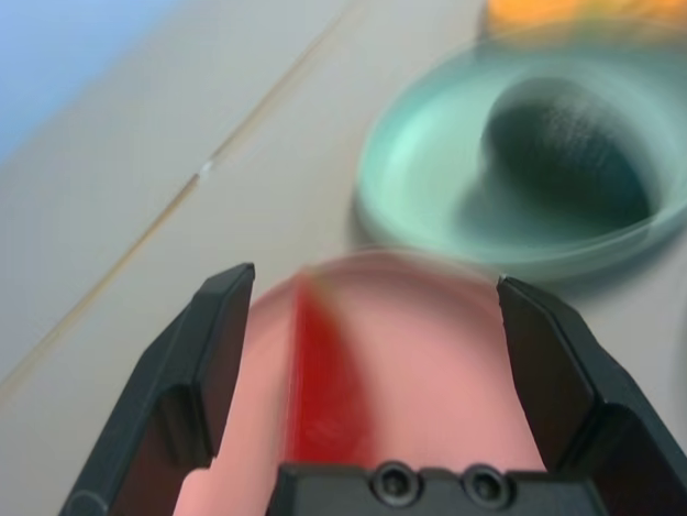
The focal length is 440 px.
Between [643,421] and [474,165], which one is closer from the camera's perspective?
[643,421]

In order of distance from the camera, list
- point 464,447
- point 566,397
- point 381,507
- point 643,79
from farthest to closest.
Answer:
point 643,79
point 464,447
point 566,397
point 381,507

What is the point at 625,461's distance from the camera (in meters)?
0.076

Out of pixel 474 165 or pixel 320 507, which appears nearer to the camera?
pixel 320 507

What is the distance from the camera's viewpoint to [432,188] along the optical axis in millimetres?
268

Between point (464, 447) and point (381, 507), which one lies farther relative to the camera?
point (464, 447)

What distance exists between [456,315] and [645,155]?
0.118 meters

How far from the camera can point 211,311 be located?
0.310 feet

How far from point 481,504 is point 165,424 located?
0.055 m

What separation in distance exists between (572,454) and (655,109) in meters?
0.220

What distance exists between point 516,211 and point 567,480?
19.1cm

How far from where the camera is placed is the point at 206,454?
9.1cm

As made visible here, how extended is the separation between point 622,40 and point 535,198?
127mm

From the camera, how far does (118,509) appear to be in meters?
0.061

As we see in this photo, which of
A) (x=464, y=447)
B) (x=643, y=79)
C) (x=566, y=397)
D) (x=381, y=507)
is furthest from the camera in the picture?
(x=643, y=79)

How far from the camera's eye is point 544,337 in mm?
97

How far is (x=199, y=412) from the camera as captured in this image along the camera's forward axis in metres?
0.082

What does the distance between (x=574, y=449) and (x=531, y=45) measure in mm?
288

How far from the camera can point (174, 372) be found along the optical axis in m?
0.079

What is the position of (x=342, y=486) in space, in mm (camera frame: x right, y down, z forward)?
(0, 32, 60)

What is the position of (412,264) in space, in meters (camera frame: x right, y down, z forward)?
(0.035, 0.003, 0.220)

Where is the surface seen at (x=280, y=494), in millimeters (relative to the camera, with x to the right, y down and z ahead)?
(-9, 33, 60)

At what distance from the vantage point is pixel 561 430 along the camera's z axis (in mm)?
88
